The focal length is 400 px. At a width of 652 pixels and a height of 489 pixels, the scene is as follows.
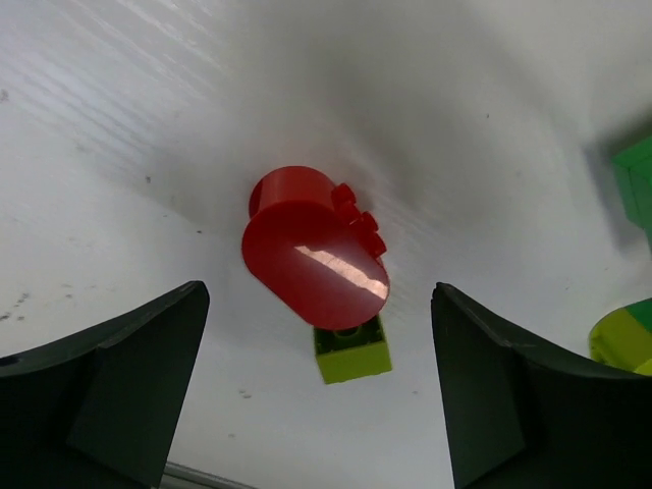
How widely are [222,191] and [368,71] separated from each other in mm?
71

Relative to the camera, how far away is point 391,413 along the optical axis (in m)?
0.244

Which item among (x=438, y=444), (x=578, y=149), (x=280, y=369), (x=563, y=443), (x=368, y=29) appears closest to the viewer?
(x=563, y=443)

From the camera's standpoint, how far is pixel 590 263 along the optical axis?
0.193 metres

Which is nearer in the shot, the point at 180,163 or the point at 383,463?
the point at 180,163

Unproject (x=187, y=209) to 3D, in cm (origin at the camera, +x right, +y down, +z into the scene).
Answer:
(-5.6, -1.6, 16.1)

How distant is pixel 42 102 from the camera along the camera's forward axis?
13.6 centimetres

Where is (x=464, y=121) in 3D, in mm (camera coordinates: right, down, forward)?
(52, -48, 151)

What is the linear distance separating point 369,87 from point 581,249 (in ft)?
0.422

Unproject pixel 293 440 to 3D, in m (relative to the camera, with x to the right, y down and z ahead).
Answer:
(-0.020, 0.122, 0.252)

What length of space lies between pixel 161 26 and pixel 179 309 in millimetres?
90

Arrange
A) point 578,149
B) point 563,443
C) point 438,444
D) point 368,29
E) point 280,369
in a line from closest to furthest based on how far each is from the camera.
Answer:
point 563,443 → point 368,29 → point 578,149 → point 280,369 → point 438,444

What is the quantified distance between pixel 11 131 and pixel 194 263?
0.262 feet

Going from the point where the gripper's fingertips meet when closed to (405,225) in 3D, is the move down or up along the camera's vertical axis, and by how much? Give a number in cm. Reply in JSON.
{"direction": "up", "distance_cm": 2.6}

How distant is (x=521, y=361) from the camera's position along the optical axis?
0.076m

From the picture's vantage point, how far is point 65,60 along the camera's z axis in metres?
0.130

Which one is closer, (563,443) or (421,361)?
(563,443)

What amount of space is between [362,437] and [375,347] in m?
0.118

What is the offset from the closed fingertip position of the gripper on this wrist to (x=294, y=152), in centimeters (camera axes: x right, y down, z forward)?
(-0.6, -5.3, 0.3)

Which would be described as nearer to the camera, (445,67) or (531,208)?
(445,67)

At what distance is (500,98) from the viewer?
0.147 m

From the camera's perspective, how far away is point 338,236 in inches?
5.45

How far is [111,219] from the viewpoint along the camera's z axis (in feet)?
0.529

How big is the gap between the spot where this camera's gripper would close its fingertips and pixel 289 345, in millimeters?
67

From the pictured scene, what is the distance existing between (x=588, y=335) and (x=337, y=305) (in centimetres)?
15.9

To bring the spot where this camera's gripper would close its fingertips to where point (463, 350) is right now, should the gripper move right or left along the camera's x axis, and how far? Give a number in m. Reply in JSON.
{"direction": "right", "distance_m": 0.042}

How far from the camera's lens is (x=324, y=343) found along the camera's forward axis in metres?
0.174
